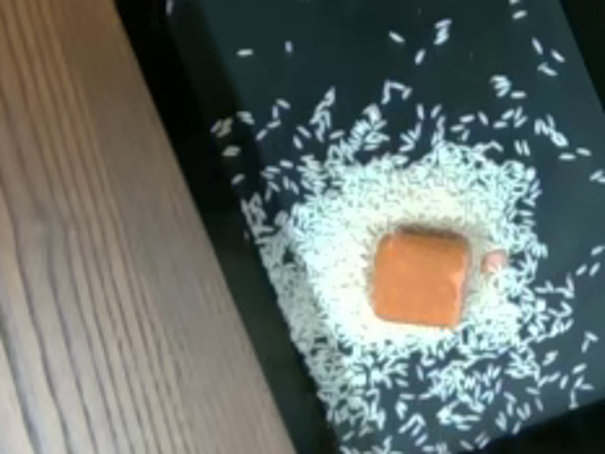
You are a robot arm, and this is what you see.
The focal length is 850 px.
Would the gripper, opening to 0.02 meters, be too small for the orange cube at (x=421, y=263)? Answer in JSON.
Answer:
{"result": true}
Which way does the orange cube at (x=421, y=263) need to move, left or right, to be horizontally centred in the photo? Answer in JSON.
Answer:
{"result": "left"}
